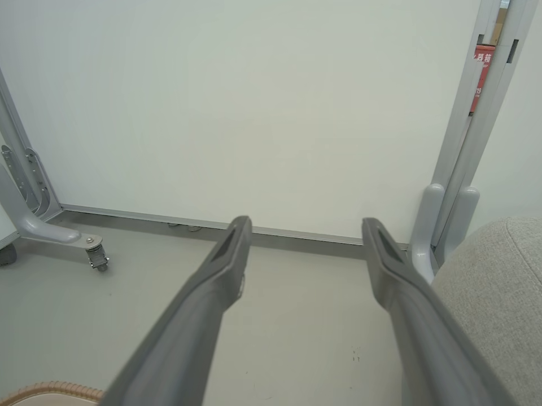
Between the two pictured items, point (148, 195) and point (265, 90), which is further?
point (148, 195)

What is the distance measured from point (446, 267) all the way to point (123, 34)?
2.200ft

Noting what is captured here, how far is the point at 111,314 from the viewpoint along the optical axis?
0.578 metres

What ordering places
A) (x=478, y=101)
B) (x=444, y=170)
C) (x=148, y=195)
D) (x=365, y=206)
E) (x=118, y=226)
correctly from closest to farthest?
(x=478, y=101) → (x=444, y=170) → (x=365, y=206) → (x=148, y=195) → (x=118, y=226)

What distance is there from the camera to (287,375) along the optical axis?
45.3 centimetres

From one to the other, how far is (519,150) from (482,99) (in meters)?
0.123

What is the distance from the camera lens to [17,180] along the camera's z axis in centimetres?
69.4

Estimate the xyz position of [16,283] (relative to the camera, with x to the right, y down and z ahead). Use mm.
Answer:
(-585, 186, 662)

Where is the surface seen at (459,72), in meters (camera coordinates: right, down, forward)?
(0.317, -0.220, 0.430)

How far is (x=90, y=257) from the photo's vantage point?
25.83 inches

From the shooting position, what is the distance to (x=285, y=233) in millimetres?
673

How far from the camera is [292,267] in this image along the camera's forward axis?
671 millimetres

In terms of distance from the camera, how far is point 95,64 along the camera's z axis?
577 millimetres

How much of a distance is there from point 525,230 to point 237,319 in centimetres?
48.5

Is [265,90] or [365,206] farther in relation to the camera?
[365,206]

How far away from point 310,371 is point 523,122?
567 millimetres

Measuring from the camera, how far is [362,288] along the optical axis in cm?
59.9

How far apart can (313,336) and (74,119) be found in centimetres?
70.0

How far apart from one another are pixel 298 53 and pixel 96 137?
500 mm

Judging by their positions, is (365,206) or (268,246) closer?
(365,206)

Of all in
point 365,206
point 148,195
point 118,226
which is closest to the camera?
point 365,206

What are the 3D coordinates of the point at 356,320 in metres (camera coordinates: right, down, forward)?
(0.169, 0.232, 0.532)

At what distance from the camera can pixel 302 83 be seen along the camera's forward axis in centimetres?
50.1
